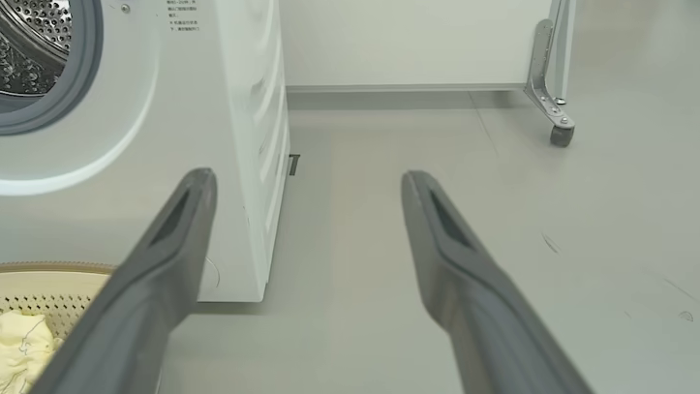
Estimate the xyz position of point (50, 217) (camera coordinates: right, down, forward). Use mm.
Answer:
(-384, 26, 571)

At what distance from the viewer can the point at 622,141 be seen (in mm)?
1134

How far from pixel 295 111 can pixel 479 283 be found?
3.981 ft

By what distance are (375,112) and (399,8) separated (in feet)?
0.919

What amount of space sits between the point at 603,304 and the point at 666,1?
1922 mm

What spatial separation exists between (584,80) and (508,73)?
1.208ft

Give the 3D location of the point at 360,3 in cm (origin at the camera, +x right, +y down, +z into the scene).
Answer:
(2.2, -43.5, 105.7)

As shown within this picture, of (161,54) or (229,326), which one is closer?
(161,54)

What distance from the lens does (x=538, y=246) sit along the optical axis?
0.847 metres

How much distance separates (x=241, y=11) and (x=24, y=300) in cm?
46.2

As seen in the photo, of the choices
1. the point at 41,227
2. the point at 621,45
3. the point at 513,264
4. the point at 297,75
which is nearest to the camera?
the point at 41,227

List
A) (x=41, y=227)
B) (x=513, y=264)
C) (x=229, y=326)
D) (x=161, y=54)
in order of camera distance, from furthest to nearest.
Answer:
1. (x=513, y=264)
2. (x=229, y=326)
3. (x=41, y=227)
4. (x=161, y=54)

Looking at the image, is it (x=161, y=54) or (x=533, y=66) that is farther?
(x=533, y=66)

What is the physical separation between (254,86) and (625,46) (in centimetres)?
148.2

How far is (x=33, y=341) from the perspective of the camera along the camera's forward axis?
53.9cm

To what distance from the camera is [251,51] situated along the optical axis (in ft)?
1.983

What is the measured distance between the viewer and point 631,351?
2.229 ft

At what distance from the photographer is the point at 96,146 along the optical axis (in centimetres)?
53.3

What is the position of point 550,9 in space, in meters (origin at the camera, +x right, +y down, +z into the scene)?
(0.439, -0.419, 1.093)

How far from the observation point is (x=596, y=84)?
4.559 ft

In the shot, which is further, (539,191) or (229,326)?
(539,191)

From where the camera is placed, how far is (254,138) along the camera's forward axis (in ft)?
1.992

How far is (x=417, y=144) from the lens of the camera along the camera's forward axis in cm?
112.9
